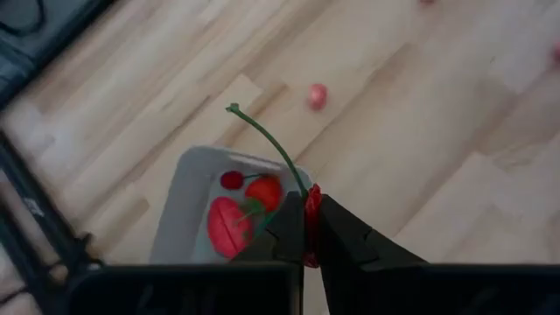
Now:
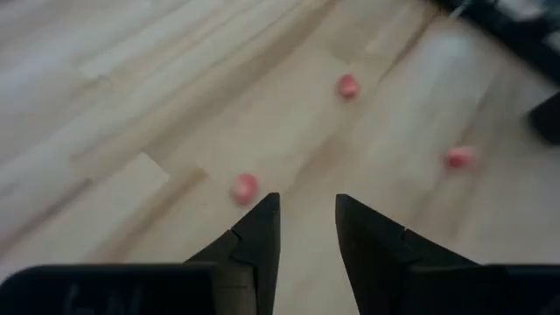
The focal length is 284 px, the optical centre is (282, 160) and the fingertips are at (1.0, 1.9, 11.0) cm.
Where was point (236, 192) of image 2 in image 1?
[310, 99]
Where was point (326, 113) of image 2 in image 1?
[403, 21]
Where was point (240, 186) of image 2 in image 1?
[312, 94]
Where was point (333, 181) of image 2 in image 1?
[402, 87]
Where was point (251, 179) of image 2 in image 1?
[322, 88]
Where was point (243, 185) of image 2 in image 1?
[315, 93]
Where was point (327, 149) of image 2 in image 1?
[400, 57]
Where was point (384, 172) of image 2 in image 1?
[462, 76]
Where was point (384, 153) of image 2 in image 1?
[465, 56]
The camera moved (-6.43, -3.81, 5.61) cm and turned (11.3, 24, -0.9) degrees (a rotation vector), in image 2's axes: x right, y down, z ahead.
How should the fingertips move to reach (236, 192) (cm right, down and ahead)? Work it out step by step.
Match in image 1: (310, 99)
Lens distortion: small
Without the rotation = (310, 99) rotated by (-11.3, -24, 0.9) degrees = (189, 155)
Disparity in x = 189 - 236 = -47 px
Pixels from centre = 189 - 282 = -93 px
Depth = (focal length · move right - pixels from centre · move ahead) / disparity = (284 · (-6.43) - (-93) · 5.61) / (-47) = (-1826.12 - (-521.73)) / (-47) = -1304.39 / (-47) = 27.8 cm
Right of the camera = (x - centre x) · depth / focal length = (236 - 282) · 27.8 / 284 = -4.5 cm
Down from the camera = (y - centre y) · depth / focal length = (192 - 160) · 27.8 / 284 = 3.1 cm
Offset = (right, down, depth) - fingertips = (-4.5, 3.1, 27.8) - (1.0, 1.9, 11.0) = (-5.5, 1.2, 16.8) cm
Would closing now pinch that exact spot? no
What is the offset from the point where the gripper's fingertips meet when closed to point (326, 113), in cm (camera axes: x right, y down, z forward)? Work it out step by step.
Match in image 1: (403, 21)
Lens distortion: small
Without the rotation = (403, 21) rotated by (-11.3, -24, 0.9) degrees = (275, 94)
Disparity in x = 275 - 326 = -51 px
Pixels from centre = 275 - 282 = -7 px
Depth = (focal length · move right - pixels from centre · move ahead) / disparity = (284 · (-6.43) - (-7) · 5.61) / (-51) = (-1826.12 - (-39.27)) / (-51) = -1786.85 / (-51) = 35.0 cm
Right of the camera = (x - centre x) · depth / focal length = (326 - 282) · 35.0 / 284 = 5.4 cm
Down from the camera = (y - centre y) · depth / focal length = (113 - 160) · 35.0 / 284 = -5.8 cm
Offset = (right, down, depth) - fingertips = (5.4, -5.8, 35.0) - (1.0, 1.9, 11.0) = (4.4, -7.7, 24.0) cm
Would closing now pinch that exact spot? no
